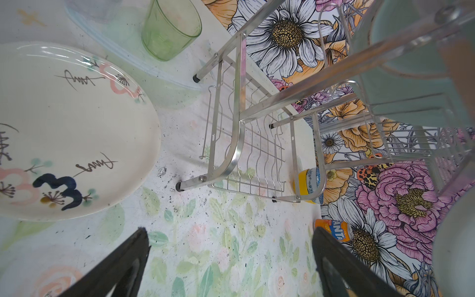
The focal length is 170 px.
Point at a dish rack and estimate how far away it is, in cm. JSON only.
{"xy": [239, 115], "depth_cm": 21.7}
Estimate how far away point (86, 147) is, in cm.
21.4
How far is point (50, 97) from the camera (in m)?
0.20
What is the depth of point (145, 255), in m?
0.09
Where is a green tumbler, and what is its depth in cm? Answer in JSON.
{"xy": [169, 28], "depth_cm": 25.4}
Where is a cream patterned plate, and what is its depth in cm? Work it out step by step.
Position in the image: (77, 129)
Endpoints: (80, 49), (80, 216)
Size in the image = 216 − 49 = 167 px
Physical size ≈ 19.6 cm
Depth = focal length × physical size ÷ size in the image = 170 × 19.6 ÷ 167 = 20.0 cm
